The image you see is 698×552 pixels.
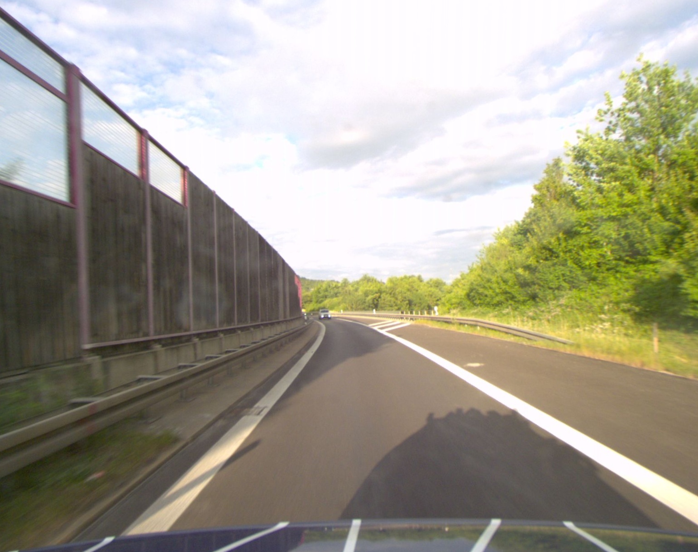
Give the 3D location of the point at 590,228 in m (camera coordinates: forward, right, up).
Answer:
(20.18, 11.77, 2.28)

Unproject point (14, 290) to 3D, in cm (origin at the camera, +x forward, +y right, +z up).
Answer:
(485, -386, -19)

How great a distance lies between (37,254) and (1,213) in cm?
65

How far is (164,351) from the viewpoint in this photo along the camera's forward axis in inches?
333

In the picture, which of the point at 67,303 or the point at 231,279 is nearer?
the point at 67,303

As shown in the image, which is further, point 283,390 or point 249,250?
point 249,250

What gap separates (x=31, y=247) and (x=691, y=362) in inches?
534

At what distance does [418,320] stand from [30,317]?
103ft

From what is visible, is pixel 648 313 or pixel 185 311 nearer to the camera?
pixel 185 311

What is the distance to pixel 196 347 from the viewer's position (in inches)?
385

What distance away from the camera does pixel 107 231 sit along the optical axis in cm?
670

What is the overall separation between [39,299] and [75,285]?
2.27 feet

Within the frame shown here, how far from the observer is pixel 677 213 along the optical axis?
51.7ft

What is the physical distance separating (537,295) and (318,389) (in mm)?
16006

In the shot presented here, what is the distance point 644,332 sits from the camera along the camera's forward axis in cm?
1298

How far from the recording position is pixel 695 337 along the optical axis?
36.4 ft

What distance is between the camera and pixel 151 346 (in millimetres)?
7633

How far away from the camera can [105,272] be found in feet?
21.5

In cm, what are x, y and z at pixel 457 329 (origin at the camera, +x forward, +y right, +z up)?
(2352, 626, -315)

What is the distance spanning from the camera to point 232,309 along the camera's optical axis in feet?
44.2

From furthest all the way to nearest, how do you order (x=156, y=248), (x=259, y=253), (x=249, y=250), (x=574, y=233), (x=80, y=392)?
(x=574, y=233), (x=259, y=253), (x=249, y=250), (x=156, y=248), (x=80, y=392)

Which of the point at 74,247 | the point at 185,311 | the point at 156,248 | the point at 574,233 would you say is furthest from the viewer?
the point at 574,233

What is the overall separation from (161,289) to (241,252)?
21.3 feet
